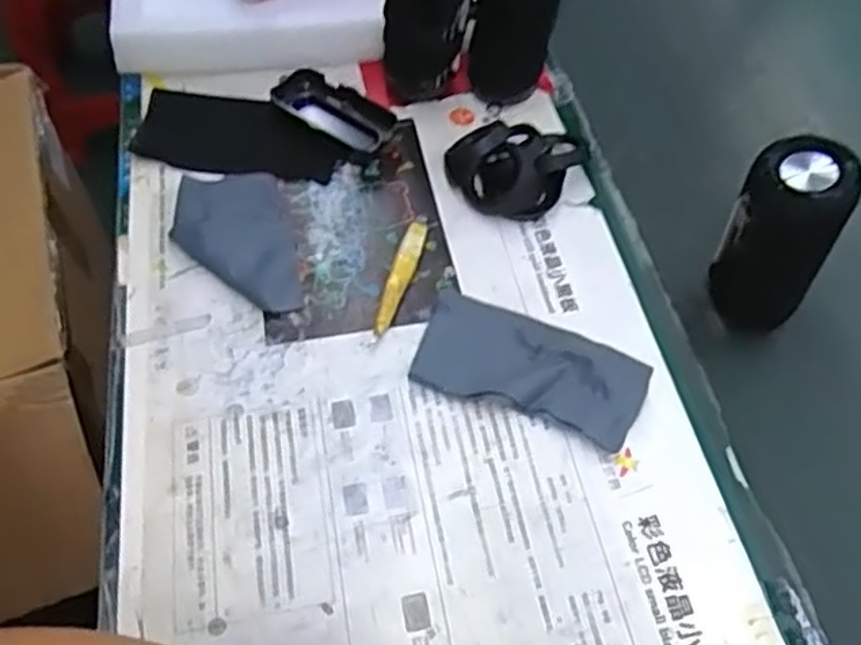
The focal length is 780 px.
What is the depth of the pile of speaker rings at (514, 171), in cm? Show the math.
Edge pixels: (443, 158), (587, 158)
Real size across the view ≈ 11.5 cm
Size in pixels = 587 - 443 = 144 px
Depth = focal length · real size / size in pixels = 780 · 11.5 / 144 = 62.3 cm
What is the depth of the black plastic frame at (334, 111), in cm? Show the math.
Edge pixels: (279, 81), (388, 140)
Real size across the view ≈ 10.6 cm
Size in pixels = √((388 - 279)² + (140 - 81)²) = 124 px
Depth = focal length · real size / size in pixels = 780 · 10.6 / 124 = 66.7 cm
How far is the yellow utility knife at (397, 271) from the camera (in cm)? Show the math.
Edge pixels: (421, 220), (378, 336)
Real size across the view ≈ 9.3 cm
Size in pixels = √((421 - 378)² + (336 - 220)²) = 124 px
Depth = focal length · real size / size in pixels = 780 · 9.3 / 124 = 58.5 cm
